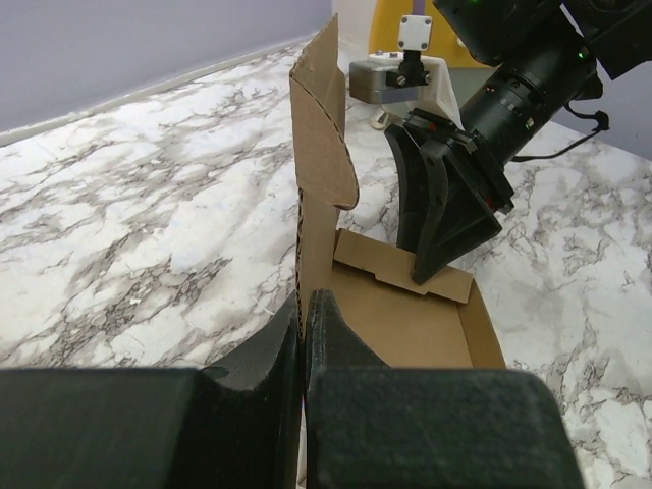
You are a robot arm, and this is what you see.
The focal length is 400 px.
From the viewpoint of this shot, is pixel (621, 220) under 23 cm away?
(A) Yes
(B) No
B
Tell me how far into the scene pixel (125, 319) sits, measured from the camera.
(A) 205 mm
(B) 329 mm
B
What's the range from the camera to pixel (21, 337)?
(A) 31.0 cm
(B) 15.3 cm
A
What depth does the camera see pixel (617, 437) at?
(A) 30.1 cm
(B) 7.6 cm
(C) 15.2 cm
A
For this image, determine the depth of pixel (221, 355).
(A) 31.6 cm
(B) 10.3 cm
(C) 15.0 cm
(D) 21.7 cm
A
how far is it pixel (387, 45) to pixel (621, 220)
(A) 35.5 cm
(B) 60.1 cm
A
